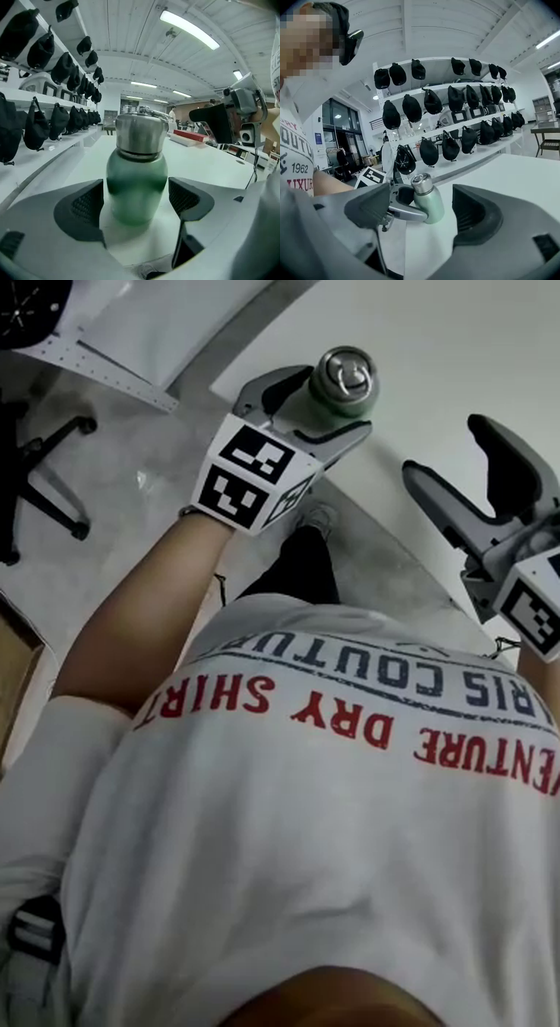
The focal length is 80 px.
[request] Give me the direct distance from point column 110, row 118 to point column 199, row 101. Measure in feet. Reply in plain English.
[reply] I'd say 18.4 feet.
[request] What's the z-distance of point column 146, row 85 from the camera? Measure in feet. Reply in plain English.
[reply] Around 11.2 feet.
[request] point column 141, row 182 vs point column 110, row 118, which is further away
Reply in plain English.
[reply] Point column 110, row 118 is more distant.
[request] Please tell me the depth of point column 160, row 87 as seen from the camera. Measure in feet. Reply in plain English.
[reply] Roughly 13.8 feet from the viewpoint.
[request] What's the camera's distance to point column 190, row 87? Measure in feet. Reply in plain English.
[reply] I'd estimate 11.3 feet.
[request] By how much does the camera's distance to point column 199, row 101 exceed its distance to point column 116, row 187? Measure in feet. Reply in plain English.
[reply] 13.1 feet more distance.
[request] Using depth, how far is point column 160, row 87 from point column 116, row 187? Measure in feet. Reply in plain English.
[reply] About 17.3 feet apart.
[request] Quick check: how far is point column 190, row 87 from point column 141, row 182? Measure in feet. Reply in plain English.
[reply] Somewhere around 16.6 feet.
